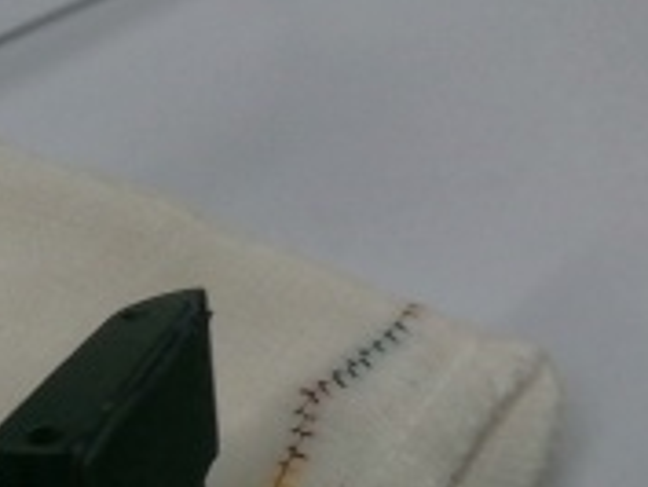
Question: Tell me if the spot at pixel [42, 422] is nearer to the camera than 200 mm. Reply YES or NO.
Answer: YES

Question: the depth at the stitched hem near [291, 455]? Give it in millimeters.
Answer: about 128 mm

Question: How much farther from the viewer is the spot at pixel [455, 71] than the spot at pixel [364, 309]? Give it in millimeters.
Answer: about 36 mm

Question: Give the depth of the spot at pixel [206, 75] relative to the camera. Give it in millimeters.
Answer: about 188 mm

